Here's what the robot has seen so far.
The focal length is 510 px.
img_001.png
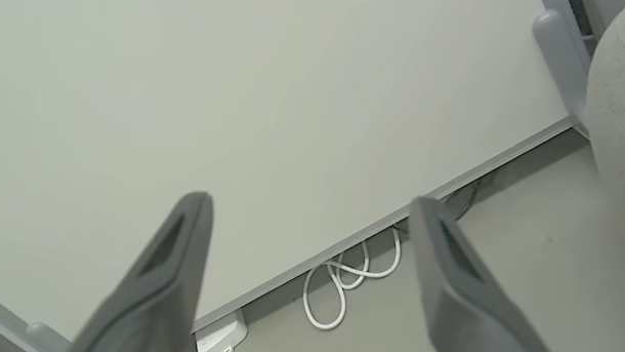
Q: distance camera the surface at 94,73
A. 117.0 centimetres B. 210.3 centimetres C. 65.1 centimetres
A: C
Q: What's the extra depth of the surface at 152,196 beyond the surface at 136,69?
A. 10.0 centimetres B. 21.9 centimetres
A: A
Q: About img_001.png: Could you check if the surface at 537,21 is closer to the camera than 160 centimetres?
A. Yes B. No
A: A
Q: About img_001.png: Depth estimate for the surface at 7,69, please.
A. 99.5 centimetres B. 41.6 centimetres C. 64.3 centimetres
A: C
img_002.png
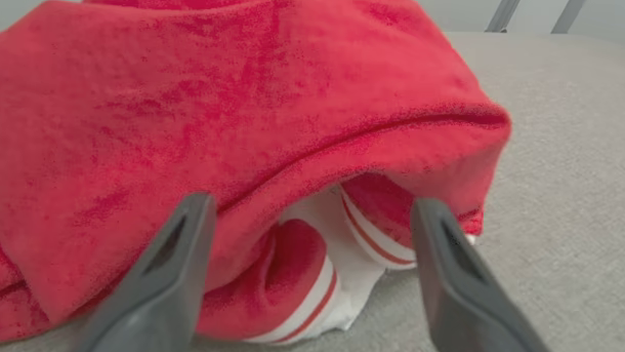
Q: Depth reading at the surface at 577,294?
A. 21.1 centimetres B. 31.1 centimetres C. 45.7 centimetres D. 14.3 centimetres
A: A
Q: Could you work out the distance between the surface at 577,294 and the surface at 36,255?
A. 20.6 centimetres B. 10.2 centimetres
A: A
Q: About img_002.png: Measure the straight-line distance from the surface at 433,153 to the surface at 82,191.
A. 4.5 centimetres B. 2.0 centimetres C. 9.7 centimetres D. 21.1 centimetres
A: C
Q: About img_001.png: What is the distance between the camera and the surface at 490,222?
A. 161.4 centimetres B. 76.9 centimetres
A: B
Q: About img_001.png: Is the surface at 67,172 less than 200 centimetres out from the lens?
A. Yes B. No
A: A
